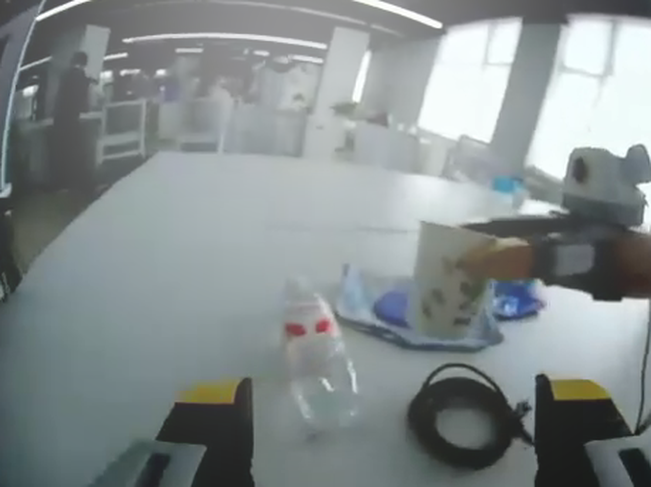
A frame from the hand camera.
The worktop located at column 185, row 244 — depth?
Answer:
About 0.46 m.
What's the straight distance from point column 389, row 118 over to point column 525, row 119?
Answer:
About 1.70 m.
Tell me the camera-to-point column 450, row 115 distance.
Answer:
About 3.53 m.
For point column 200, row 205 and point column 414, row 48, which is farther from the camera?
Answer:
Point column 414, row 48.
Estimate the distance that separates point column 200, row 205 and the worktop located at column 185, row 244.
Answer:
About 0.16 m.
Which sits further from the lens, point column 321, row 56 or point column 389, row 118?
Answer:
Point column 321, row 56.
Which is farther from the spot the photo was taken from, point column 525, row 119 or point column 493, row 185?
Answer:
Point column 525, row 119.
